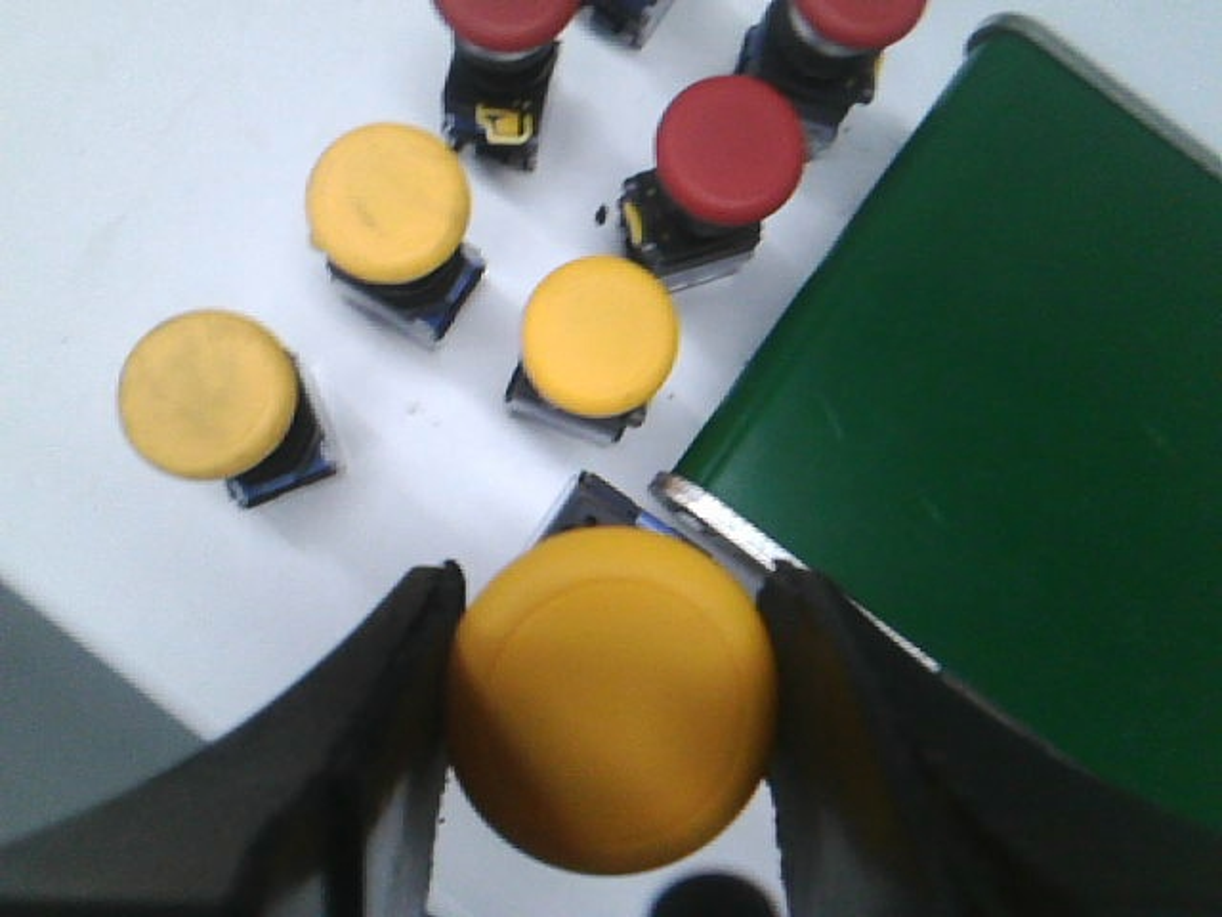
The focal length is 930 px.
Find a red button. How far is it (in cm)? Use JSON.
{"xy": [732, 144], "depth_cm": 23.1}
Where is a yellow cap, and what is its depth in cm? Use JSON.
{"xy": [613, 669], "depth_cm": 10.6}
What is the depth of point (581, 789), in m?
0.10
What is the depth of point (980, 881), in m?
0.07
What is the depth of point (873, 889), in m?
0.08
